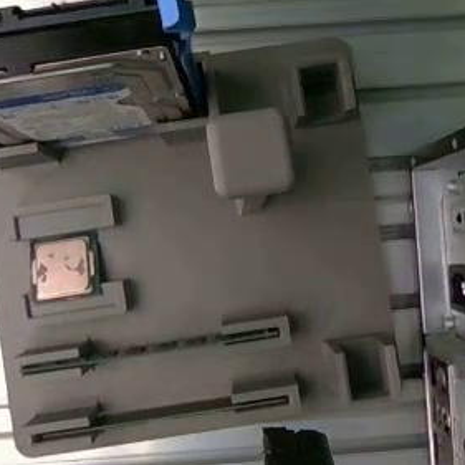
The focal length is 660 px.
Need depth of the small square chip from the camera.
355 mm
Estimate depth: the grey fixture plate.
363 mm
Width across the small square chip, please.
34 mm
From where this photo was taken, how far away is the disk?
244 mm
